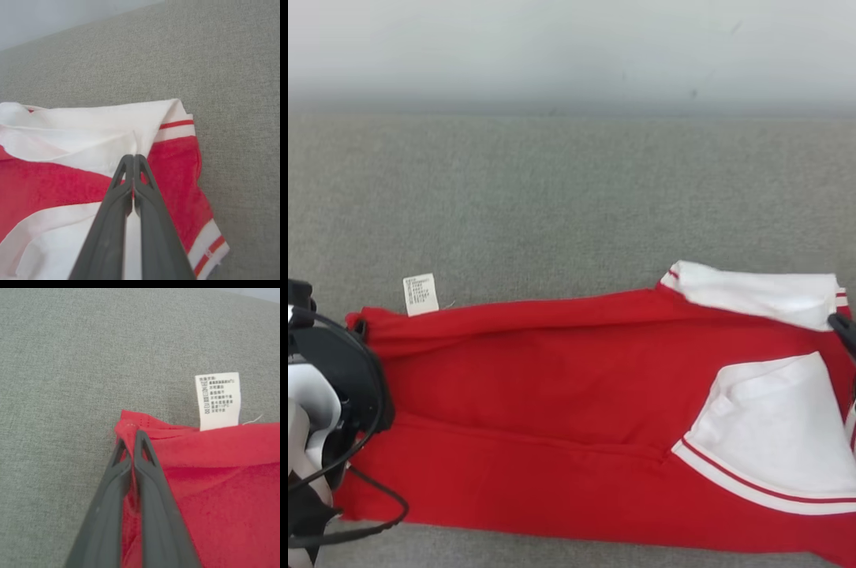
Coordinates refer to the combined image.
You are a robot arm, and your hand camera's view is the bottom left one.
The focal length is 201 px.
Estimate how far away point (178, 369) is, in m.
0.17
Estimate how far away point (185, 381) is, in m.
0.16
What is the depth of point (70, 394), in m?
0.15
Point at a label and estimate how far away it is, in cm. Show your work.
Position in the image: (218, 400)
Edges: (216, 373), (222, 427)
Size in the image = √((222 − 216)² + (427 − 373)²) = 54 px
Actual size ≈ 3.1 cm
Depth = focal length × actual size ÷ size in the image = 201 × 3.1 ÷ 54 = 11.5 cm
